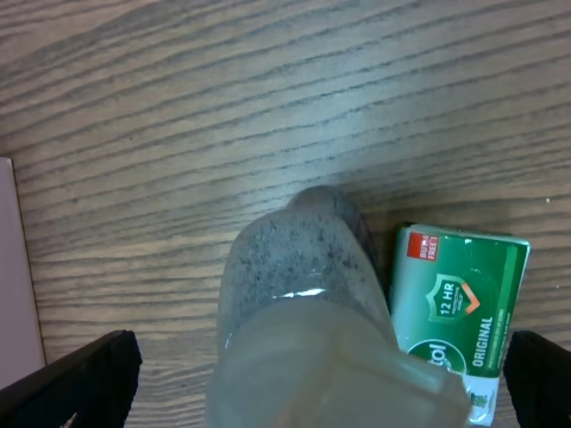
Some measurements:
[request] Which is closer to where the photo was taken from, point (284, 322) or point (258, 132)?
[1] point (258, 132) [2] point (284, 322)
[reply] 2
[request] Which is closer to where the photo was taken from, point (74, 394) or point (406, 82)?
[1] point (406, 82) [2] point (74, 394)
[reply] 2
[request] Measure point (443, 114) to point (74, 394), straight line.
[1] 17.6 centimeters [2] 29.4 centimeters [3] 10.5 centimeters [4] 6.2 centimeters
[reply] 1
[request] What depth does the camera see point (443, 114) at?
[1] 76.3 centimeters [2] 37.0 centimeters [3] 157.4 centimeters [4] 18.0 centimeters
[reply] 4
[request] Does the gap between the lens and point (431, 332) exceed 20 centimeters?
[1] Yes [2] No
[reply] 2
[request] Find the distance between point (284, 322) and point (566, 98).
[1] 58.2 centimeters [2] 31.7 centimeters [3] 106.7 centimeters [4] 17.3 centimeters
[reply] 4
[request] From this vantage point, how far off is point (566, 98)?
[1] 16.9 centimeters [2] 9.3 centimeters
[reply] 1
